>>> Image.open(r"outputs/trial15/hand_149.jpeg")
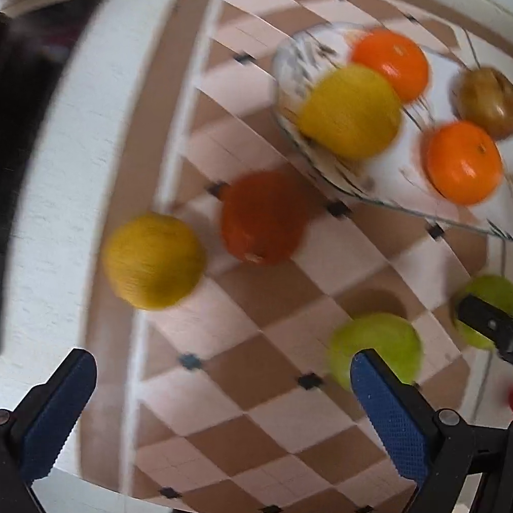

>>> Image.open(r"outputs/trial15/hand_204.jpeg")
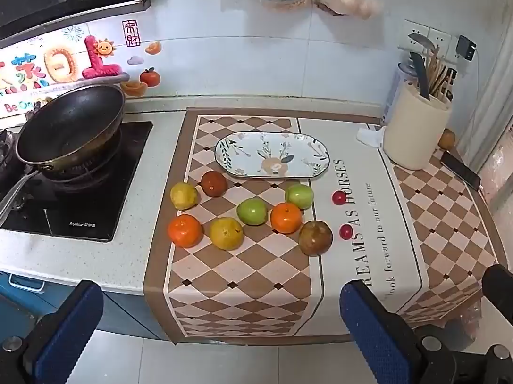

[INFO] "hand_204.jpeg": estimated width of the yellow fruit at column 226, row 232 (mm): 65
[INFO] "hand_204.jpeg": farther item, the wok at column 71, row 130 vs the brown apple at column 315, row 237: wok
